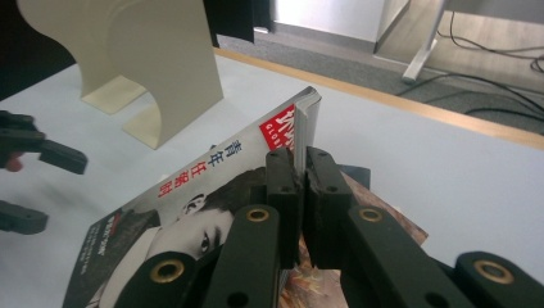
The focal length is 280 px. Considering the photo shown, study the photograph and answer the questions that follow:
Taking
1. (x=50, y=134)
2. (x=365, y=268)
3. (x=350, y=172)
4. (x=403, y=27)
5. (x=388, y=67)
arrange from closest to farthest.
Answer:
(x=365, y=268), (x=350, y=172), (x=50, y=134), (x=388, y=67), (x=403, y=27)

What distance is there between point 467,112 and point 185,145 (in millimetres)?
1449

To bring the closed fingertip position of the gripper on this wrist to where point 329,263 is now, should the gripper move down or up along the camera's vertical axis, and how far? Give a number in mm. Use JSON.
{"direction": "down", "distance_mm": 25}

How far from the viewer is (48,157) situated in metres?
0.27

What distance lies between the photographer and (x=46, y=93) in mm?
486

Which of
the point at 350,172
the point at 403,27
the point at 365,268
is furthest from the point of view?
the point at 403,27

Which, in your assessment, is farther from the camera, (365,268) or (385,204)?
(385,204)

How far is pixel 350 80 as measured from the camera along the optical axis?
1560 mm

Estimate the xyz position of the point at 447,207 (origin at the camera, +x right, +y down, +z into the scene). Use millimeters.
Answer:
(183, 56, 288)

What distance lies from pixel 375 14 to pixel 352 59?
26.6 centimetres

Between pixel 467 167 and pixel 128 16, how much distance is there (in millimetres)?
400

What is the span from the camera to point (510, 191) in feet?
0.97

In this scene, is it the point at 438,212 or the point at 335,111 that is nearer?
the point at 438,212

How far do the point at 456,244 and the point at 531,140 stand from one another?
21.6 centimetres

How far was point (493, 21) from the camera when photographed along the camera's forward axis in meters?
1.91

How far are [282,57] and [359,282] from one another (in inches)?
71.46

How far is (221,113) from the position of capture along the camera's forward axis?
16.38 inches

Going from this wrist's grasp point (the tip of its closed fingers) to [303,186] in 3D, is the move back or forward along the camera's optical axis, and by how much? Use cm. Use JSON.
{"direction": "back", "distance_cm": 2.2}

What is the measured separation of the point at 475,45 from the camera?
1751mm

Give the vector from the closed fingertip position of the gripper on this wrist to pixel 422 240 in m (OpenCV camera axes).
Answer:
(0.119, 0.067, 0.123)

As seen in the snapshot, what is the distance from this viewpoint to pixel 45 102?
1.536 feet

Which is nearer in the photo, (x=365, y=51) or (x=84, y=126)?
(x=84, y=126)

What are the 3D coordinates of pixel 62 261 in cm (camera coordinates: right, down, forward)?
(-20.8, 10.7, 27.5)

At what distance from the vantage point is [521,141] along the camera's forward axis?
1.173ft

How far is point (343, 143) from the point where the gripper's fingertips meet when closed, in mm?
262

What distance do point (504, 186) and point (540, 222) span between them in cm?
4.4

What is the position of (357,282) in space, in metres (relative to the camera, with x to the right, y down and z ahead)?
(0.021, 0.032, 0.068)
